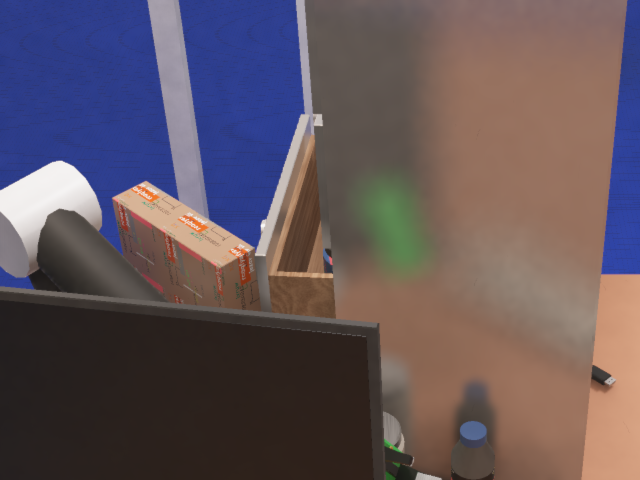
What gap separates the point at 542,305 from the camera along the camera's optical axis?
1.263m

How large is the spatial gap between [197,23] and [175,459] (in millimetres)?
3786

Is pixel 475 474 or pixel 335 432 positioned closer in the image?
pixel 335 432

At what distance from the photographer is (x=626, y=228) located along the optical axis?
3.383m

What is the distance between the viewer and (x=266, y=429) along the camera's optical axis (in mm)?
1018

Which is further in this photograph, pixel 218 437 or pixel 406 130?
pixel 406 130

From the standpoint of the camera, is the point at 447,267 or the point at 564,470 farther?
the point at 564,470

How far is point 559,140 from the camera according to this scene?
1.143 metres

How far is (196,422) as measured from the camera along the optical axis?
1.033 metres

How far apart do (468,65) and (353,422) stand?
1.173 ft

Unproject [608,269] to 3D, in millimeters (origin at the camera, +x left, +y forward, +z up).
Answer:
(-789, 3233, -81)

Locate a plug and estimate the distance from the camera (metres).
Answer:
[602, 376], 1.571 metres

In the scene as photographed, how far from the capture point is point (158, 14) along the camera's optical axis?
3.070 meters

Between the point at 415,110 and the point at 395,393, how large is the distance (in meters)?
0.376

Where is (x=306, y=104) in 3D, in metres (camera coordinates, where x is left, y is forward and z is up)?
(0.033, 2.923, 0.335)

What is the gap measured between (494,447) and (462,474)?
6.8 centimetres

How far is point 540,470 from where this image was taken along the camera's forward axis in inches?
55.41

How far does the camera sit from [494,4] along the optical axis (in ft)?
3.517
